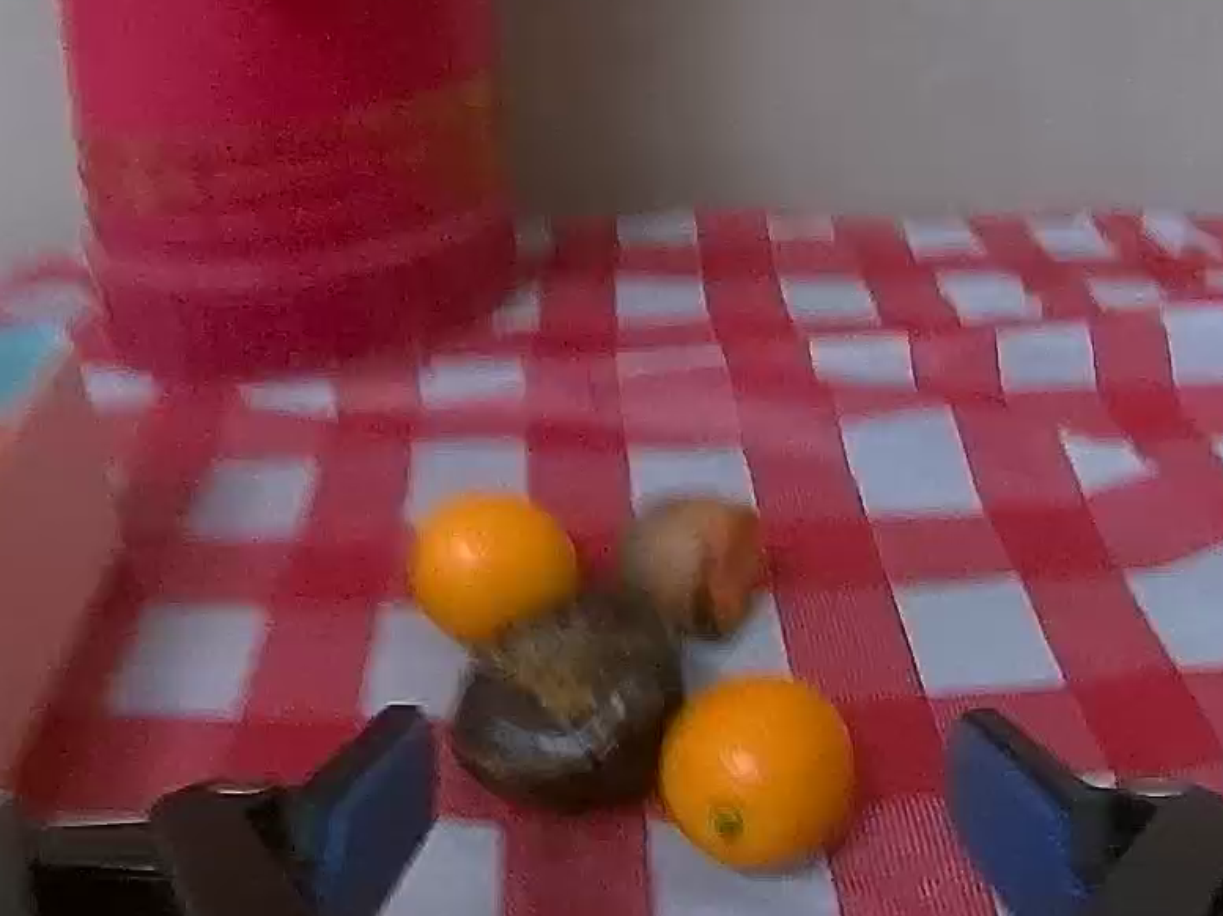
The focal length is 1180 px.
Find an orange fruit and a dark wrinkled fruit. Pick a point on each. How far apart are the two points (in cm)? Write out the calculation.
Orange fruit: pixel (757, 770), depth ≈ 17.8 cm
Dark wrinkled fruit: pixel (565, 705), depth ≈ 19.4 cm
Gap in the image plane ≈ 3.2 cm
Depth gap = 19.4 − 17.8 = 1.6 cm
Distance = √(gap in the image plane² + depth gap²) = √(3.2² + 1.6²) = 3.6 cm
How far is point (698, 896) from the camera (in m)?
0.18
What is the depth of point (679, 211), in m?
0.49
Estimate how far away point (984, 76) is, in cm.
47.2
